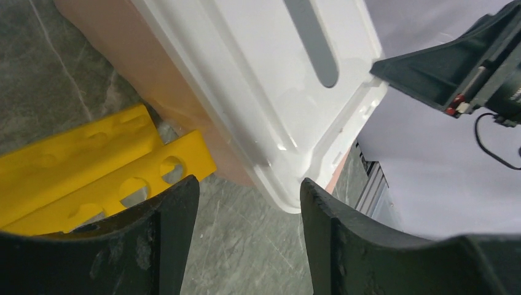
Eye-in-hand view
> How far is the white-lidded bin at (290, 93) displaced sideways from the gripper fingers?
A) right: 3 cm
B) left: 3 cm
A
> how far ahead of the gripper tips is the white-lidded bin at (290, 93) along its axis
A) 6 cm
B) 14 cm
A
